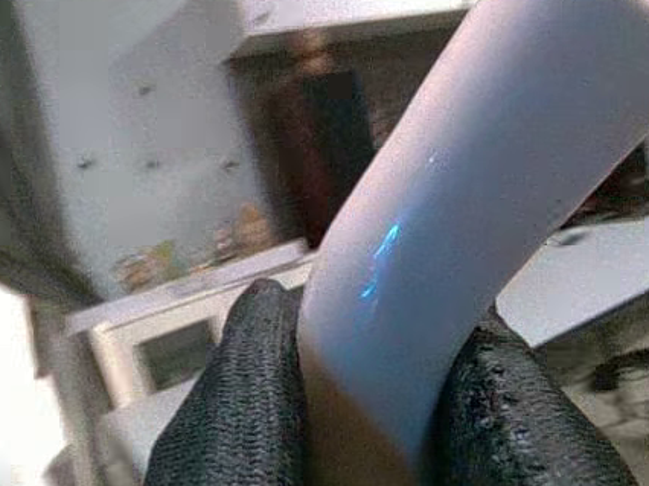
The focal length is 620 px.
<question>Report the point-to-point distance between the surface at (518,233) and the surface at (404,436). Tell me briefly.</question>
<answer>Somewhere around 28 mm.</answer>
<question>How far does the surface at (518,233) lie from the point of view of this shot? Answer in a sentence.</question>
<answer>It's 71 mm away.</answer>
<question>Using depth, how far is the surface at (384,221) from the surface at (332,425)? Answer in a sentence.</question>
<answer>My estimate is 26 mm.</answer>
